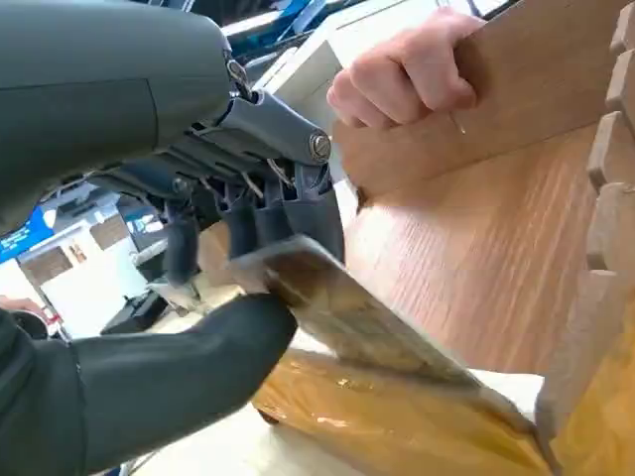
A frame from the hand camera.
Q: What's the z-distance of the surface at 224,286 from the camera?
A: 34.0 in
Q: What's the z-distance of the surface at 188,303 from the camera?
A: 32.9 in
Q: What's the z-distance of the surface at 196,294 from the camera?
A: 33.7 in
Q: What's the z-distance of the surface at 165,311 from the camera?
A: 37.8 in
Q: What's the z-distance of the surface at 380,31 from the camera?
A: 19.5 in
